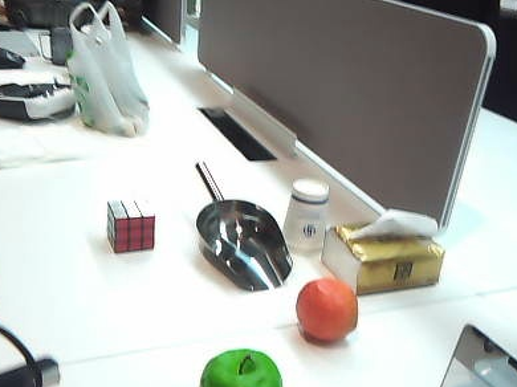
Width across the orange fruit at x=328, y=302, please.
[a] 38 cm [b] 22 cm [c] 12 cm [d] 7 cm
d
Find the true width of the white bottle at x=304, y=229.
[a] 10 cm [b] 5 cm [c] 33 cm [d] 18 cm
b
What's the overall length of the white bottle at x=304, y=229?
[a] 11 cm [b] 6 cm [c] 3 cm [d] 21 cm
a
